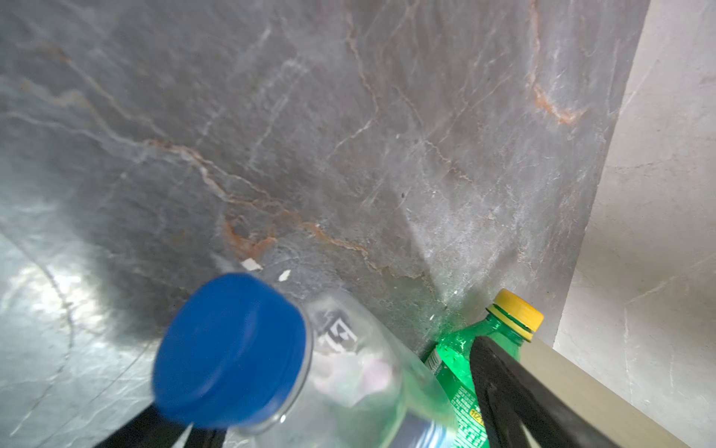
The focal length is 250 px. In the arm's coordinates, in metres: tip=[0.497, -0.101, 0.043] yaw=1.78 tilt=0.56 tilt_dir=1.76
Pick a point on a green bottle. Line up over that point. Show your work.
Green bottle: at (453, 369)
Spot straight below the gripper: (326, 311)
Offset right in the image: about 0.084 m
Offset up in the image: about -0.082 m
Image right, in the arm's axes = (cos(yaw), sin(yaw)) = (cos(1.78), sin(1.78)) = (-0.208, 0.978)
Image up, in the arm's axes = (-sin(yaw), cos(yaw)) = (-0.978, -0.208)
Move = offset right * image right + offset up * image up = 0.084 * (-0.208, 0.978) + (-0.082) * (-0.978, -0.208) = (0.063, 0.099) m
Target = tip + move = (0.497, -0.101) + (0.063, 0.099) = (0.560, -0.002) m
Length of the move = sqrt(0.063^2 + 0.099^2) = 0.117 m
Lined up to begin with (within 0.02 m)? 0.117 >= 0.02, so no
